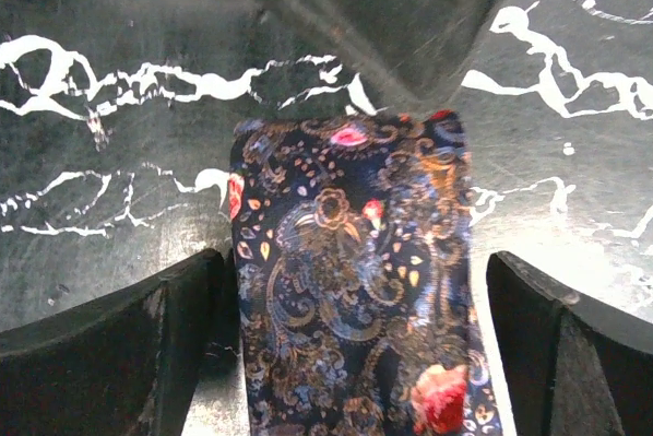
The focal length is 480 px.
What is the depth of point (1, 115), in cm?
15.8
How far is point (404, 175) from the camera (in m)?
0.123
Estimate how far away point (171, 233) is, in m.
0.162
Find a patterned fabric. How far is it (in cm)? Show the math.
Pixel: (368, 374)
Edges: (241, 302), (468, 281)
Size in the image = sqrt((468 - 241)^2 + (302 - 281)^2) = 228 px
Physical size: about 5.7 cm
Distance from the camera = focal length * physical size / size in the image = 480 * 5.7 / 228 = 12.0 cm
